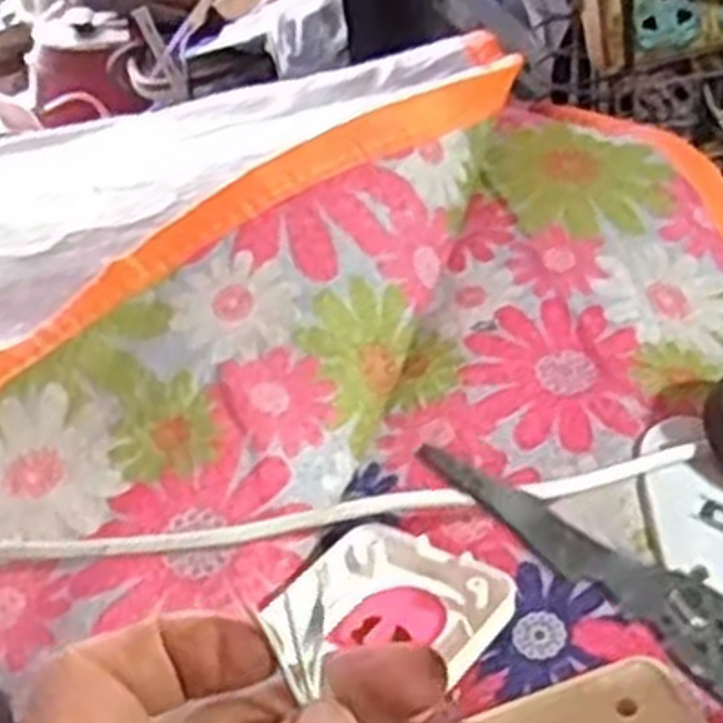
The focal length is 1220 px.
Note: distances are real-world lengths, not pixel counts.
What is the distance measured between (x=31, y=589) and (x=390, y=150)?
0.204 m

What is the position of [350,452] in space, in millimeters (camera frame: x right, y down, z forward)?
(-3, 31, 413)

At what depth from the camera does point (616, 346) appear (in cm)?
45.3

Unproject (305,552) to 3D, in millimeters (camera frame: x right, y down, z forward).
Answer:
(-17, 61, 390)

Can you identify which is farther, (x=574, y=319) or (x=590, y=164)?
(x=590, y=164)

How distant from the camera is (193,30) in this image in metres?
2.109

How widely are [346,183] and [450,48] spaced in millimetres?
253

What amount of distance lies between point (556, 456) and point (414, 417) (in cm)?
5.4

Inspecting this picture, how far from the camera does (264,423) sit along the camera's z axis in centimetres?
40.3

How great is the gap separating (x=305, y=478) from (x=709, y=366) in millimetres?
161

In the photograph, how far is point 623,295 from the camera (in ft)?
1.548

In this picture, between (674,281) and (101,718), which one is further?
(674,281)

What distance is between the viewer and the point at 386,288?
44.6 centimetres

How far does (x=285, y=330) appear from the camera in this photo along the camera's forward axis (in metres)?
0.423

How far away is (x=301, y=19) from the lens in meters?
1.873

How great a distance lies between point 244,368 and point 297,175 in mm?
80

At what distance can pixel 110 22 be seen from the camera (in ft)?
7.697

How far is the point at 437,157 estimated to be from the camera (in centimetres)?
47.8

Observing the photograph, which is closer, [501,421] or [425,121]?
[501,421]

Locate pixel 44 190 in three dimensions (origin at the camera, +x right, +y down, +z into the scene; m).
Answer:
(-0.147, -0.080, 0.588)

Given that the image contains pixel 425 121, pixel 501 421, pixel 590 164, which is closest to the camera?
pixel 501 421

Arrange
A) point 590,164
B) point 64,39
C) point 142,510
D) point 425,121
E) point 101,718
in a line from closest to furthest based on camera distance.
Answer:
point 101,718 → point 142,510 → point 425,121 → point 590,164 → point 64,39

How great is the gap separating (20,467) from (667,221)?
0.278 meters
